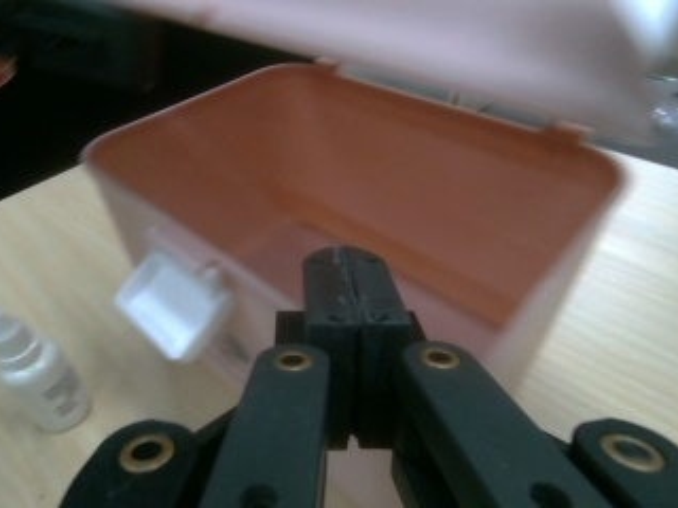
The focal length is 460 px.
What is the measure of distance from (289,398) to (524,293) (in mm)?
239

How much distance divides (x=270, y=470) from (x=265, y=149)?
29.6 cm

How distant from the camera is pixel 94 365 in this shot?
0.28 metres

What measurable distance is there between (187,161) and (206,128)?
24 millimetres

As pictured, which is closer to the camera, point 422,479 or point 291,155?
point 422,479

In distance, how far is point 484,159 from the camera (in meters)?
0.25

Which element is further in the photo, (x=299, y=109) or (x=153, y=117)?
(x=299, y=109)

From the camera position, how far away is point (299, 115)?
314mm

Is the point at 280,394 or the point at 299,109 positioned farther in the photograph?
the point at 299,109

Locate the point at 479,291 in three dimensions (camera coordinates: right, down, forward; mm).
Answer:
(86, 23, 294)

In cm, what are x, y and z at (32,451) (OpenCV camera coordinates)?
(-16.7, 10.8, 23.6)

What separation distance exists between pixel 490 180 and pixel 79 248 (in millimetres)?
312

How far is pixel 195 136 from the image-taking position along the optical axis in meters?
0.27

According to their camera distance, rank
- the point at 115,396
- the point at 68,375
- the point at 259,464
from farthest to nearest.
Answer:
the point at 115,396
the point at 68,375
the point at 259,464

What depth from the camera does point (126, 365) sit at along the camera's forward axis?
0.28m

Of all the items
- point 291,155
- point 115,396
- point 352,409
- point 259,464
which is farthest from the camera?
point 291,155

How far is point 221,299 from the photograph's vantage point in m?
0.16

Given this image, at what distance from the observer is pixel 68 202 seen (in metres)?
0.41

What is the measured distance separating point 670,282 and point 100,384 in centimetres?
37.8

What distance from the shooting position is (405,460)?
2.90 inches

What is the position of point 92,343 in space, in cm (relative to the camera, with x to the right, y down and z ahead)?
(-16.2, 5.9, 28.8)

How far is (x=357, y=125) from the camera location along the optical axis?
0.29 m

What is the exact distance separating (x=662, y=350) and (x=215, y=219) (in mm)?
291
